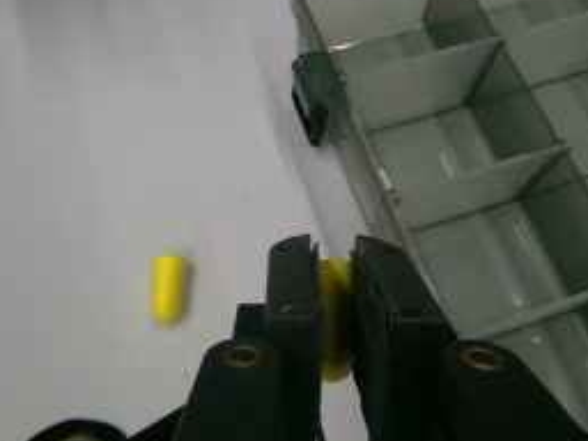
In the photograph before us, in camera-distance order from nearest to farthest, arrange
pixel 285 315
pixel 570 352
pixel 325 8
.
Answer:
1. pixel 285 315
2. pixel 570 352
3. pixel 325 8

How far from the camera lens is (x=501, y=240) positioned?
0.200m

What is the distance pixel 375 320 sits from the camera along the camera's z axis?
7.6 cm

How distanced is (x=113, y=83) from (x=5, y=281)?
0.324ft

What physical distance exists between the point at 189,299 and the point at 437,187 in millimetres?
100

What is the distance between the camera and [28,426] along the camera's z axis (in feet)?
0.569

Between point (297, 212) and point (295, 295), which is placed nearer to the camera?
point (295, 295)

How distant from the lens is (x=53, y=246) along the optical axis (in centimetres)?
19.9

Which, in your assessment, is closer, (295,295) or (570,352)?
(295,295)

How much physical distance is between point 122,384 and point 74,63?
0.150 m

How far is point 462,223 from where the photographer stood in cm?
20.2

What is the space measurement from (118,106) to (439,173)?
144mm

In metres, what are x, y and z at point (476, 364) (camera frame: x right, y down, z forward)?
(0.024, 0.019, 0.065)

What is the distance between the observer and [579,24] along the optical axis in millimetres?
196

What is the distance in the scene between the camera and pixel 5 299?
0.625 feet

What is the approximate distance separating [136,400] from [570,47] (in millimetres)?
220

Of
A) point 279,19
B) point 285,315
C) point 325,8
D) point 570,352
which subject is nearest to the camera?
point 285,315

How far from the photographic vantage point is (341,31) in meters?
0.226

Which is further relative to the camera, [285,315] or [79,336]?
[79,336]

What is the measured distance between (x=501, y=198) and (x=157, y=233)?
13.9 centimetres

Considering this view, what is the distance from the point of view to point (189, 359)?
0.183 meters

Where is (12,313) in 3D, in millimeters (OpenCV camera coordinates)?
(-109, 36, 188)

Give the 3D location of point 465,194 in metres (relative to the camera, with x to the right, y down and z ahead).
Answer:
(0.061, -0.009, 0.180)
